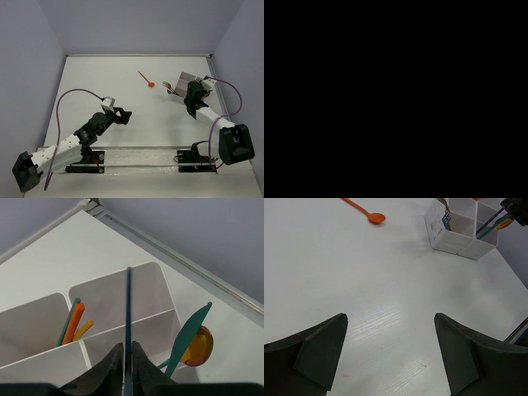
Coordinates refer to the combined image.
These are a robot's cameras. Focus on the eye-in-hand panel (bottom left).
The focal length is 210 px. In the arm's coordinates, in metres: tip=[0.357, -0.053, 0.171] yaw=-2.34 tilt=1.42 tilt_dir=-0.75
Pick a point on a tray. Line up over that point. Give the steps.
Tray: at (24, 327)
Where the gripper would land: (149, 392)
Error right in the picture: about -0.120 m
Error up in the picture: about 0.048 m
Picture right, in the arm's axes = (cos(yaw), sin(yaw)) = (cos(-2.34), sin(-2.34)) = (-0.696, -0.718)
Picture up, in the arm's axes = (-sin(yaw), cos(yaw)) = (0.718, -0.696)
Move = error right * picture right + error up * picture up = -0.120 * (-0.696, -0.718) + 0.048 * (0.718, -0.696) = (0.118, 0.053) m
New position = tip + move = (0.357, -0.053) + (0.118, 0.053) = (0.475, 0.000) m
Distance to move = sqrt(0.118^2 + 0.053^2) = 0.129 m
Lined up before moving (within 0.02 m)? 0.129 >= 0.02, so no
